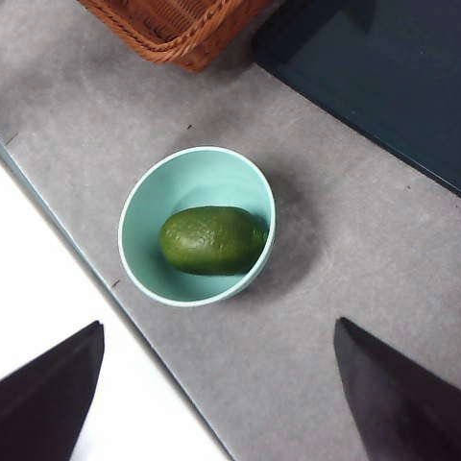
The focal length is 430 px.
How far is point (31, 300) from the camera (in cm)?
40.0
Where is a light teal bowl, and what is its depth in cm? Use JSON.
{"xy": [199, 177], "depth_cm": 35.2}
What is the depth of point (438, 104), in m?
0.332
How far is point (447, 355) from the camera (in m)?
0.281
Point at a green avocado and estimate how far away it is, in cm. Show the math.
Position in the image: (206, 240)
Edge pixels: (213, 206), (213, 274)
Size in the image = 274 - 206 = 68 px
True size ≈ 4.9 cm
Depth = focal length · true size / size in the image = 430 · 4.9 / 68 = 31.0 cm
